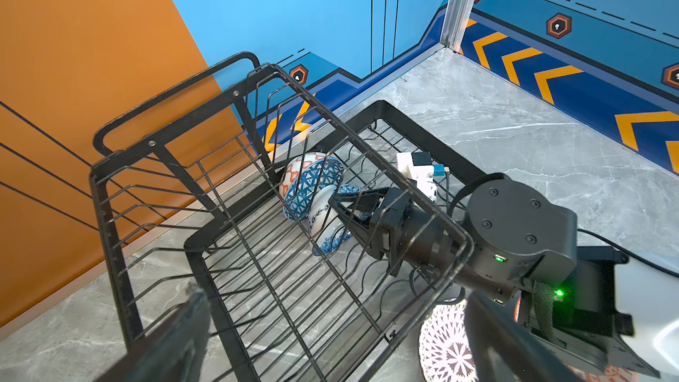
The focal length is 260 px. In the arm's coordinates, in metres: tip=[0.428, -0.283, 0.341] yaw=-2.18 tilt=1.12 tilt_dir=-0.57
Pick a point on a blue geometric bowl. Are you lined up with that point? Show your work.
Blue geometric bowl: pixel (311, 182)
Going straight down, the gripper lands at: (356, 356)
Error right in the picture ≈ -0.053 m
Error up in the picture ≈ 0.191 m
Picture right, in the arm's axes = (cos(yaw), sin(yaw)) = (cos(-2.18), sin(-2.18)) = (-0.572, -0.820)
Picture up, in the arm's axes = (-sin(yaw), cos(yaw)) = (0.820, -0.572)
Move = error right * picture right + error up * picture up = -0.053 * (-0.572, -0.820) + 0.191 * (0.820, -0.572) = (0.187, -0.066) m
New position = tip + move = (0.428, -0.283) + (0.187, -0.066) = (0.615, -0.349) m
Distance to move = sqrt(0.187^2 + (-0.066)^2) = 0.198 m
Lined up (within 0.02 m)? 0.198 >= 0.02, so no
